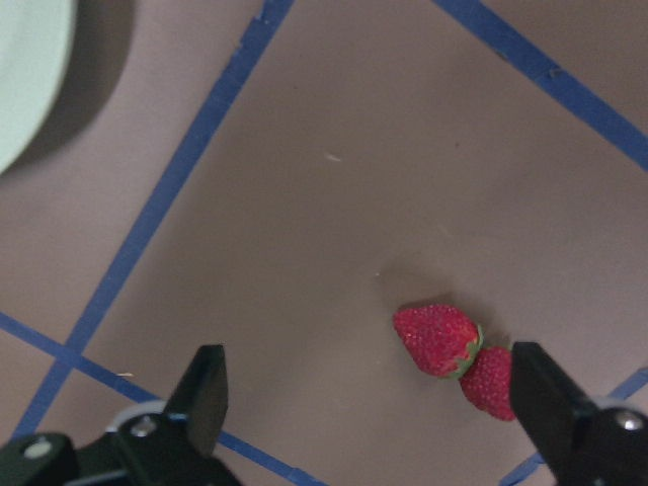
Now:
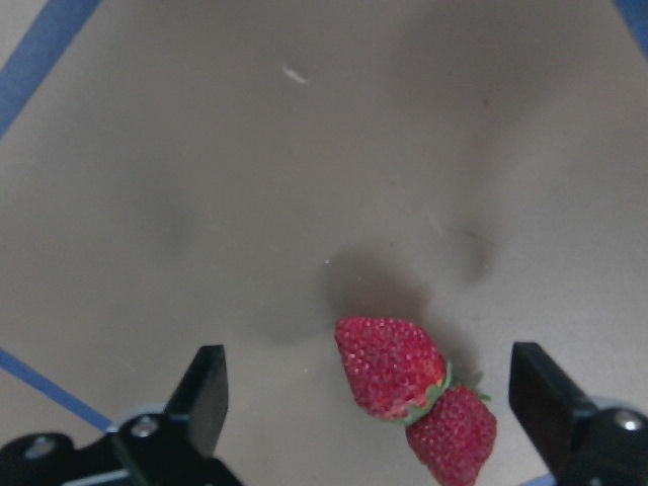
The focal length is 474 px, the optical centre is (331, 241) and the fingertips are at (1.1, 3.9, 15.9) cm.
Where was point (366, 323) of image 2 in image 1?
[414, 311]
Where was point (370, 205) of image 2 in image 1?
[397, 228]
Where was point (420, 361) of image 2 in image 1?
[457, 326]
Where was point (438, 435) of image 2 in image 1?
[485, 381]
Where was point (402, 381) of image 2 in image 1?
[447, 342]
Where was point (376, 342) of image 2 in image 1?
[424, 321]
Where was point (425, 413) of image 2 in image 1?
[470, 364]
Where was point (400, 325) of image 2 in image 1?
[438, 307]
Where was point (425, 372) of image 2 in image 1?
[462, 333]
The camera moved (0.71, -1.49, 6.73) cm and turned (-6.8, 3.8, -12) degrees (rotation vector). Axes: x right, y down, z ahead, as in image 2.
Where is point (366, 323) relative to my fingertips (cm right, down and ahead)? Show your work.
In image 1: (414, 311)
Lens distortion: small
With the camera's turn undone = (414, 311) rotated by (6.8, -3.8, 12) degrees = (371, 266)
Shift in y = 266 − 323 = -57 px
Pixels from centre = 266 − 241 = 25 px
Depth = (focal length × move down − pixels from centre × move ahead) ÷ shift = (474 × (-1.49) − 25 × 6.73) ÷ (-57) = (-706.26 − 168.25) ÷ (-57) = -874.51 ÷ (-57) = 15.3 cm
Right of the camera = (x − centre x) × depth ÷ focal length = (366 − 331) × 15.3 ÷ 474 = 1.1 cm
Down from the camera = (y − centre y) × depth ÷ focal length = (323 − 241) × 15.3 ÷ 474 = 2.6 cm
From the fingertips = (right, down, depth) − fingertips = (1.1, 2.6, 15.3) − (1.1, 3.9, 15.9) = (0.0, -1.3, -0.6) cm
Between the fingers? maybe
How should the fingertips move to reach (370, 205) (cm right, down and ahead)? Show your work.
In image 1: (397, 228)
Lens distortion: small
With the camera's turn undone = (397, 228) rotated by (6.8, -3.8, 12) degrees = (373, 183)
Shift in y = 183 − 205 = -22 px
Pixels from centre = 183 − 241 = -58 px
Depth = (focal length × move down − pixels from centre × move ahead) ÷ shift = (474 × (-1.49) − (-58) × 6.73) ÷ (-22) = (-706.26 − (-390.34)) ÷ (-22) = -315.92 ÷ (-22) = 14.4 cm
Right of the camera = (x − centre x) × depth ÷ focal length = (370 − 331) × 14.4 ÷ 474 = 1.2 cm
Down from the camera = (y − centre y) × depth ÷ focal length = (205 − 241) × 14.4 ÷ 474 = -1.1 cm
From the fingertips = (right, down, depth) − fingertips = (1.2, -1.1, 14.4) − (1.1, 3.9, 15.9) = (0.1, -5.0, -1.5) cm
Between the fingers? no
